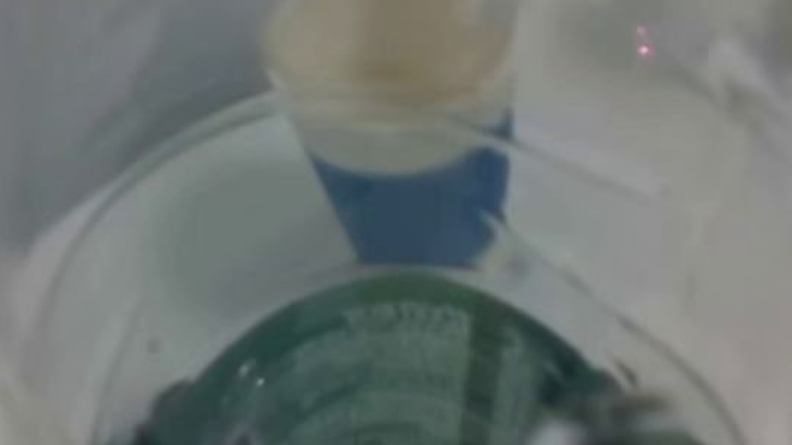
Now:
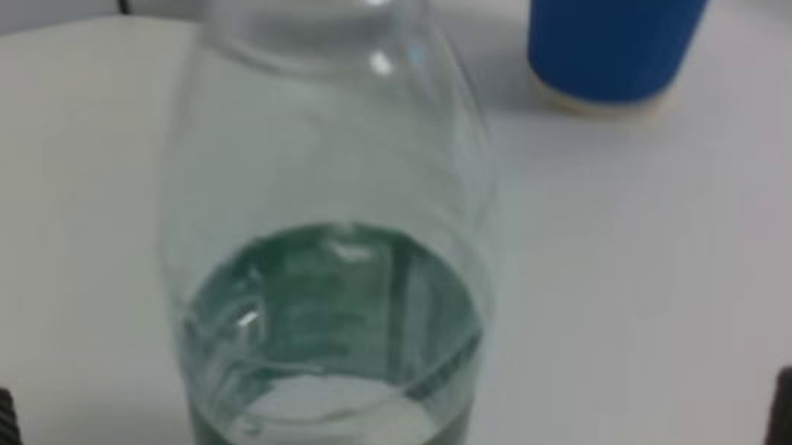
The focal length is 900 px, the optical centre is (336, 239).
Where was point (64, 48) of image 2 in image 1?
out of view
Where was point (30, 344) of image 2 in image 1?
out of view
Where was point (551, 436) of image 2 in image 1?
out of view
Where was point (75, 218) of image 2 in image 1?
out of view
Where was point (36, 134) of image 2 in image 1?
out of view
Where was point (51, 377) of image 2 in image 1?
out of view
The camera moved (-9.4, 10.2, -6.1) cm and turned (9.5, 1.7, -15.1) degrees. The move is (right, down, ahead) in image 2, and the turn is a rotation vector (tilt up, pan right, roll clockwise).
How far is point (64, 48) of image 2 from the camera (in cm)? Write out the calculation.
In image 1: out of view, so can't triangulate
Depth by eye ≈ 38.7 cm
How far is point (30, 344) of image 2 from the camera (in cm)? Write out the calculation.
In image 1: out of view, so can't triangulate
Depth by eye ≈ 24.5 cm
